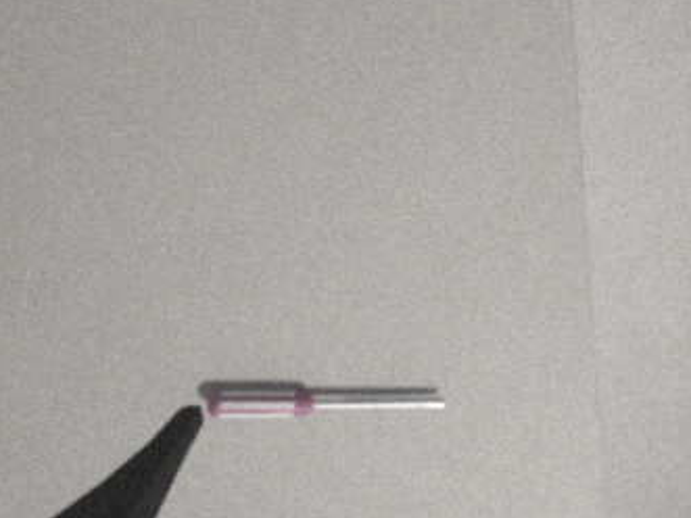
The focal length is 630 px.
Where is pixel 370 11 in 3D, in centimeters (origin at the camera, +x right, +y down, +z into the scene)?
(1.1, -9.7, 24.8)

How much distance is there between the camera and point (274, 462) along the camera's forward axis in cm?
34.6

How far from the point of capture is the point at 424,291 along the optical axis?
313 mm

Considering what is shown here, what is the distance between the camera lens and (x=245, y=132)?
26.3 cm

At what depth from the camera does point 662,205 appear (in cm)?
111.8

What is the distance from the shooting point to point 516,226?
0.304m

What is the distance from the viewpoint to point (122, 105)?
0.251 m

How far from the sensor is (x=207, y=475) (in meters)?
0.342

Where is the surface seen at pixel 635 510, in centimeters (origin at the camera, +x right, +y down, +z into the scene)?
(76.7, 67.2, 155.4)

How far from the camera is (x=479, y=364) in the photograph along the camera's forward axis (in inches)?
13.45

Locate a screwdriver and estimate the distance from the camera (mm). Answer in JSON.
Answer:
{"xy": [295, 404], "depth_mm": 317}
